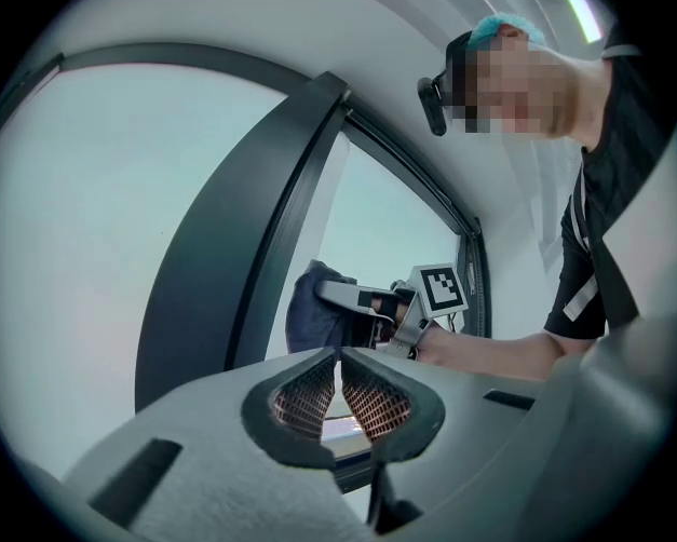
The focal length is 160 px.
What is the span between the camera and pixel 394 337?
0.586 ft

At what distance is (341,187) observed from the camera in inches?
16.34

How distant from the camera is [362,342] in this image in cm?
22.7

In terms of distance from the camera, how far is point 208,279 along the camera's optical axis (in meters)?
0.123

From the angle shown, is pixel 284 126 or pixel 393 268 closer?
pixel 284 126

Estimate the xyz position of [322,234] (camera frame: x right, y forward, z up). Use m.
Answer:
(-0.039, 0.382, 0.087)

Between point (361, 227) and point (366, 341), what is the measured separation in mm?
313

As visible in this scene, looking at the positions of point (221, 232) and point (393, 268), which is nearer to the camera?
point (221, 232)

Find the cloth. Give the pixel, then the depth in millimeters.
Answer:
(315, 317), 203 millimeters

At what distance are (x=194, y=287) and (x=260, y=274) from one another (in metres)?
0.066

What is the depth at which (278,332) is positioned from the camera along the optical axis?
1.046 ft

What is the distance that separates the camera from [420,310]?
0.569 feet

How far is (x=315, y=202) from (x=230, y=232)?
27.2 centimetres

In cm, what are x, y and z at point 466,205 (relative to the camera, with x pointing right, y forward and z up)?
(62.7, 64.2, 31.6)

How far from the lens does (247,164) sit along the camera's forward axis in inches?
6.10

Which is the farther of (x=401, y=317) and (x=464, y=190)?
(x=464, y=190)

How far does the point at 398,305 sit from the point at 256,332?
0.166m

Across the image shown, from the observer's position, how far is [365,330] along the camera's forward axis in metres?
0.228
